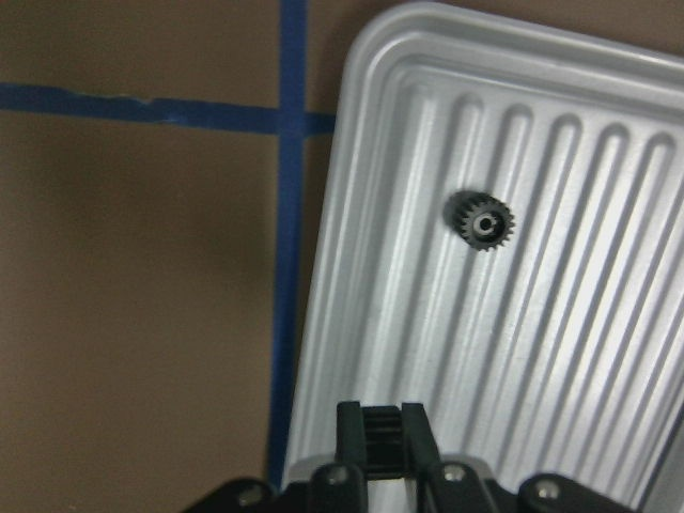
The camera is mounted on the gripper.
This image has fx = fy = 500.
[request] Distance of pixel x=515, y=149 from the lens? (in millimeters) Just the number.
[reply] 197
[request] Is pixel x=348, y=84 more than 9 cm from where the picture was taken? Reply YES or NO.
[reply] YES
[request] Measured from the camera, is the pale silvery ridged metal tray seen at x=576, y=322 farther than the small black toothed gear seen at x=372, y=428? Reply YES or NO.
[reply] YES
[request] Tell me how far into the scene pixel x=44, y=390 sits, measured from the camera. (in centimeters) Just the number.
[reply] 22.1
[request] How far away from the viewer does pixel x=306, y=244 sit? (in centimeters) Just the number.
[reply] 20.6
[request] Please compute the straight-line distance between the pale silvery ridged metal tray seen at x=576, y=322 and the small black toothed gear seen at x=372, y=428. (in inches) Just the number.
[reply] 4.9
